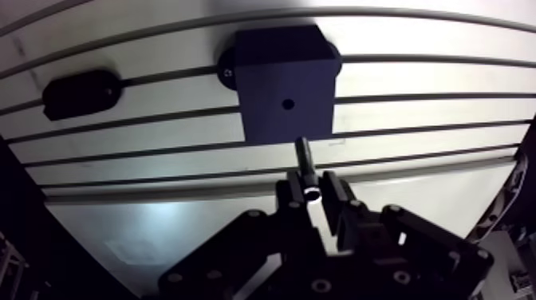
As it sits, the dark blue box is 7.2 centimeters tall.
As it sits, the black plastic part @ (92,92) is 3.1 centimeters tall.
